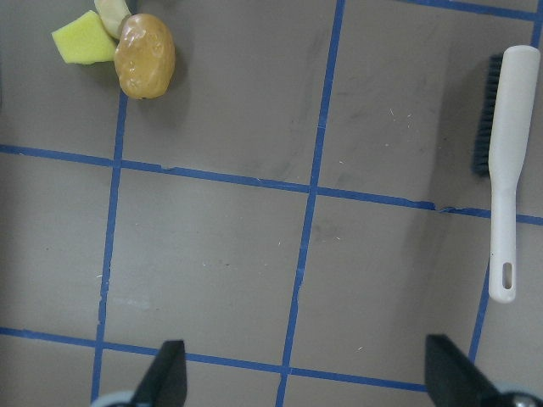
Prompt: Is the surface at (420, 119) less than 200 mm away from where the picture was taken? Return a boolean.
Response: False

Prompt: What's the straight distance from the surface at (306, 176) over to the surface at (396, 239)? [mm] Digits only.
Response: 138

Prompt: distance from the surface at (226, 137) to the surface at (103, 147)? [mm] Digits only.
Response: 151

Prompt: What's the camera depth reading for the surface at (103, 147)? [mm] Digits only.
Response: 484

Prompt: Where along the depth axis is the surface at (226, 137), counting from the camera? [mm] Digits only.
Response: 481

